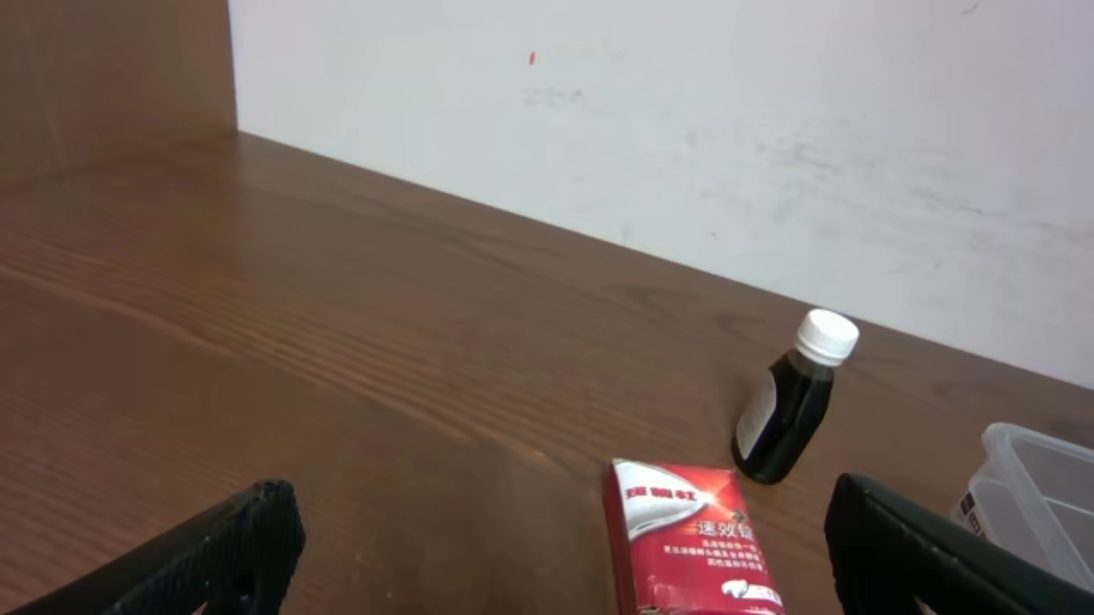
If the dark bottle at (788, 407) were pushed sideways toward the image's middle, would it go left or right?
A. right
B. left
Answer:
B
To tow the dark bottle at (788, 407) closer to the centre of the photo, which side of it should the rope be tied to, left or right?
A. right
B. left
Answer:
B
